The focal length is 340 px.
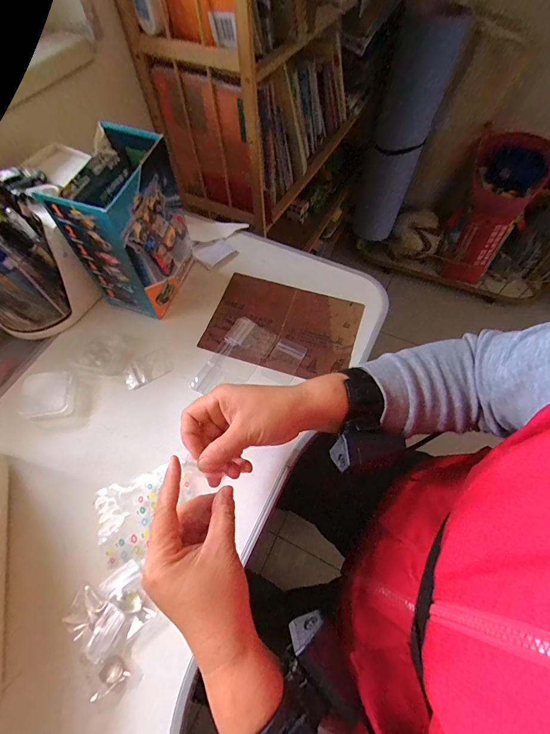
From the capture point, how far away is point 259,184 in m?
0.657

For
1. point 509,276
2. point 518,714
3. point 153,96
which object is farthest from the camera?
point 509,276

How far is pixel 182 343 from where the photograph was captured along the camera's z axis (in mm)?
449

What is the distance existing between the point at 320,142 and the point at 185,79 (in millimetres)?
491

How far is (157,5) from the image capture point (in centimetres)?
49.5

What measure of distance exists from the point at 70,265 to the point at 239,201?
16.32 inches

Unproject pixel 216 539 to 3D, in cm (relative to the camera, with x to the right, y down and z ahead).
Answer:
(-4.4, 13.2, 25.9)

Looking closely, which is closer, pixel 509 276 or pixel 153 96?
pixel 153 96

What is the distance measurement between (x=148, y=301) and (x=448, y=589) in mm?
412

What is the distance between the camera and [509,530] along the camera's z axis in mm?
208

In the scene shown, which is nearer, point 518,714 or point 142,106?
point 518,714

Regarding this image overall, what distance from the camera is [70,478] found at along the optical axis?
37.5 cm

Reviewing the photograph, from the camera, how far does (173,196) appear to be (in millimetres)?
407

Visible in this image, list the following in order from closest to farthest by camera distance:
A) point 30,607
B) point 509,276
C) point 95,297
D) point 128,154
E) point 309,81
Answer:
1. point 30,607
2. point 128,154
3. point 95,297
4. point 309,81
5. point 509,276

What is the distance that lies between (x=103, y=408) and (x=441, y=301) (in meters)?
1.519

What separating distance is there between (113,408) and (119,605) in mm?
203

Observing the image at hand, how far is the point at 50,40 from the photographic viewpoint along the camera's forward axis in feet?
1.592

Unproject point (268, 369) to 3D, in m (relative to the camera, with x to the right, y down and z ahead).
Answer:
(-0.008, 0.003, 0.433)

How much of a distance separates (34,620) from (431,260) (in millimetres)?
1494

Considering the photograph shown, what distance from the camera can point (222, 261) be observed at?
51.8cm

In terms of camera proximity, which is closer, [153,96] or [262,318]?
[262,318]

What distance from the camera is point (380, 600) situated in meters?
0.344

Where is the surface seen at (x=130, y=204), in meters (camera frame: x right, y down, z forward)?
(-0.142, -0.159, 0.334)
